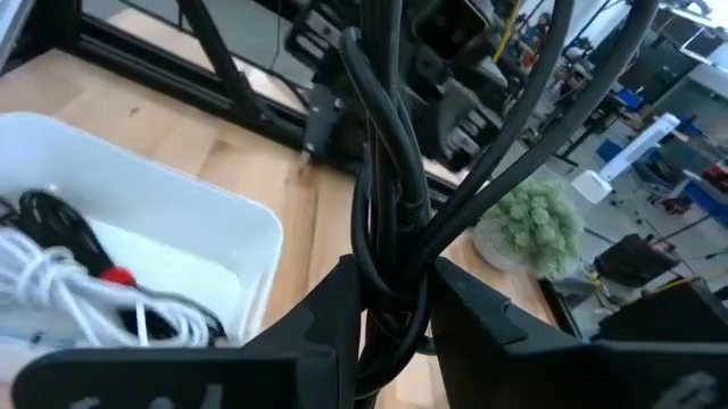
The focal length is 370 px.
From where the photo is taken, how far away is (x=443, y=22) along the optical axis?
27.1 centimetres

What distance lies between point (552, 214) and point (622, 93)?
4.084m

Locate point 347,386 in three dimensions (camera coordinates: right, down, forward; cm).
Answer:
(-0.3, 3.6, 7.4)

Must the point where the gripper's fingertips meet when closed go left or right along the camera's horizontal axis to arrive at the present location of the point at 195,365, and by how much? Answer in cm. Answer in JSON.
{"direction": "left", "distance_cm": 2.7}

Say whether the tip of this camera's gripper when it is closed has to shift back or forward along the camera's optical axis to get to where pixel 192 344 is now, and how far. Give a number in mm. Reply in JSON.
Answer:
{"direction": "forward", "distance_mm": 128}

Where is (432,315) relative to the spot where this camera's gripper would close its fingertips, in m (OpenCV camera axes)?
(0.008, 0.010, -0.013)

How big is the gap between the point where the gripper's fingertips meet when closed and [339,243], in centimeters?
31.7

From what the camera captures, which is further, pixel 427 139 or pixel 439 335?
pixel 427 139

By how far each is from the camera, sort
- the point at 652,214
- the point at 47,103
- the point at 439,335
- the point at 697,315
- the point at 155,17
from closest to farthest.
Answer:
the point at 439,335 < the point at 697,315 < the point at 47,103 < the point at 155,17 < the point at 652,214

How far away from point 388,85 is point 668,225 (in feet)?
15.439

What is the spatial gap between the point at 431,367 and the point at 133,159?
1.055ft

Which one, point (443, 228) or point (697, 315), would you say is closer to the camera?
point (443, 228)

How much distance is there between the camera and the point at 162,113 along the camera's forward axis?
0.420m

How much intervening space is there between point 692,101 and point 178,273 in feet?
16.320

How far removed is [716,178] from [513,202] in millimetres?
4583

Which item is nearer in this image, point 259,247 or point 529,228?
point 259,247

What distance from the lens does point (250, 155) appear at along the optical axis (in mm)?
450

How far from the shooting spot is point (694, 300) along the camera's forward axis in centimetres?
25.9

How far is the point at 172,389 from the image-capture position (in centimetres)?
3.6

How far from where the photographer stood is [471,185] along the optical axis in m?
0.099

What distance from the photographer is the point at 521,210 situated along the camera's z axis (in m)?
0.475

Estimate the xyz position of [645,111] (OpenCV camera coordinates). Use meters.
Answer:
(3.027, -1.014, 3.896)

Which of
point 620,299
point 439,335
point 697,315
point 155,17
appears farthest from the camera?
point 620,299

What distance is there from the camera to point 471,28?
27.1 cm

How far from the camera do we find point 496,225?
1.615ft

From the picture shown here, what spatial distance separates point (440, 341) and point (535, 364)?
1.62 inches

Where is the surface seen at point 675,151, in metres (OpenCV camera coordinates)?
(3.245, -0.570, 3.779)
